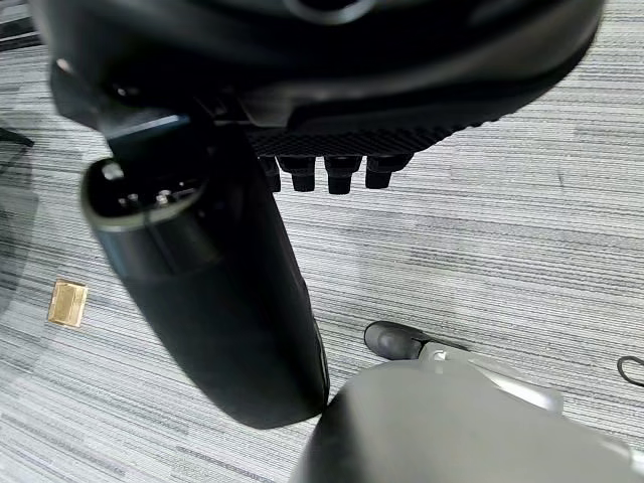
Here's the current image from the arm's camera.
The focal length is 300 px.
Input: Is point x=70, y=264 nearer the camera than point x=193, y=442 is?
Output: no
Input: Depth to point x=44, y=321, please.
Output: Looks like 81.2 centimeters.
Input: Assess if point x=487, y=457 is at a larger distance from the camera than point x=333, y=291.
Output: no
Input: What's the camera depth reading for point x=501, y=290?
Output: About 55.1 centimeters.
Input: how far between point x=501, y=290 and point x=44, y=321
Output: It comes to 111.1 centimeters.
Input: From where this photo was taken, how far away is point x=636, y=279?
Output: It's about 50.5 centimeters away.
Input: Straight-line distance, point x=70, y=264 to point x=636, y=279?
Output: approx 125.0 centimeters
